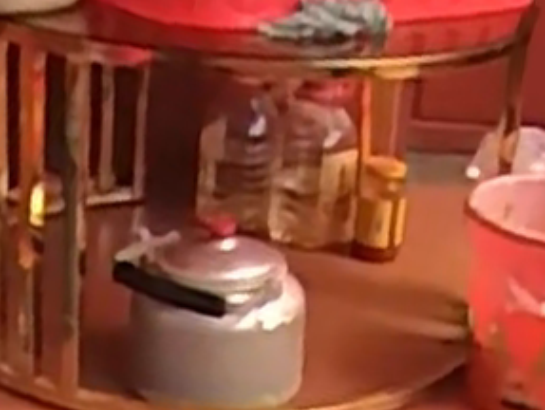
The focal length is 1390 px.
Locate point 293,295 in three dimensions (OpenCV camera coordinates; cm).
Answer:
(2.4, 10.3, 158.2)

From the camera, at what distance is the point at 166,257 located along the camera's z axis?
1.610 metres

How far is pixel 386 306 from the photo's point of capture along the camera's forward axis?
1.910m

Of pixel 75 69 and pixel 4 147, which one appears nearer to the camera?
pixel 75 69

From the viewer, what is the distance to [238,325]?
157.3 centimetres

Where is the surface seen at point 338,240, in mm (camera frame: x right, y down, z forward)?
(103, 54, 2147)

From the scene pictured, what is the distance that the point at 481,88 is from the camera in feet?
7.834

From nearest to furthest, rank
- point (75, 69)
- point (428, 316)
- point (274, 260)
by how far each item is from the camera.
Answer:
point (75, 69)
point (274, 260)
point (428, 316)

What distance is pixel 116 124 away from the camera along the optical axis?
84.30 inches

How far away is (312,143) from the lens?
2.108 metres

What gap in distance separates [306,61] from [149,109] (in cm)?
66.9

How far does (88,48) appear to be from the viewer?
56.05 inches

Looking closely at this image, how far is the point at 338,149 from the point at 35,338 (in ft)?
1.956

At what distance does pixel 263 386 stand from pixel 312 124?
22.34 inches

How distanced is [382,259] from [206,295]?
552 mm

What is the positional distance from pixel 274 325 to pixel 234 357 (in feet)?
0.205

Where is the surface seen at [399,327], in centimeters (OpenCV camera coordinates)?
(17.4, 16.7, 188.7)

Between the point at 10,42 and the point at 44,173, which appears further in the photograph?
the point at 44,173

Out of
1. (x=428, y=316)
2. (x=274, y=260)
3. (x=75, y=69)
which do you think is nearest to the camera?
(x=75, y=69)

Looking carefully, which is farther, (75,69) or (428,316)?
(428,316)

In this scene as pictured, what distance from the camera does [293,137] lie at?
2132 millimetres

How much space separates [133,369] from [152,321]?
10.4 cm

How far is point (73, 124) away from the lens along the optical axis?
5.055 ft
